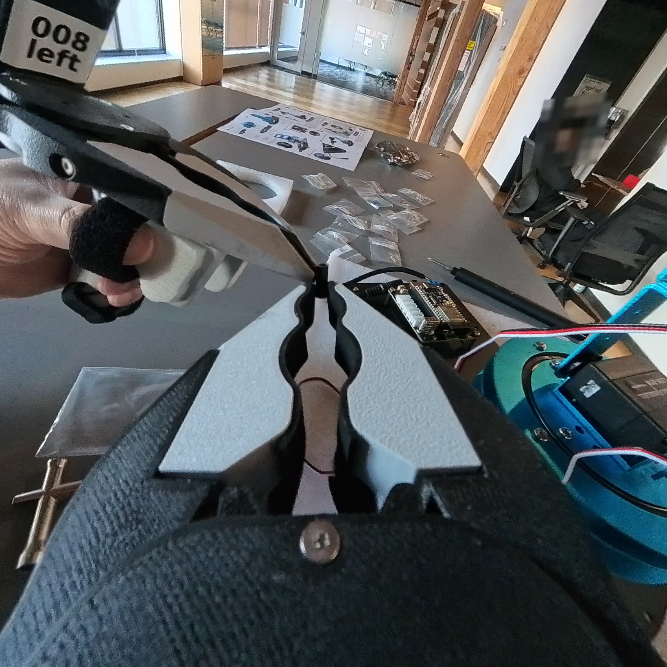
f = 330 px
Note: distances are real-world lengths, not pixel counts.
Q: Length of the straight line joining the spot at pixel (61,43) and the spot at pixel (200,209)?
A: About 11.4 cm
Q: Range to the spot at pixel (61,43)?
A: About 13.9 cm
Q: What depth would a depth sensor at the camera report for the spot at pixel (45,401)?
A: About 19.0 cm
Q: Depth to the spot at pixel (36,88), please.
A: About 13.2 cm
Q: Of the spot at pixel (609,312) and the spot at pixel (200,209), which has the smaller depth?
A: The spot at pixel (200,209)
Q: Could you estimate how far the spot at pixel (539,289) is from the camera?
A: About 44.8 cm
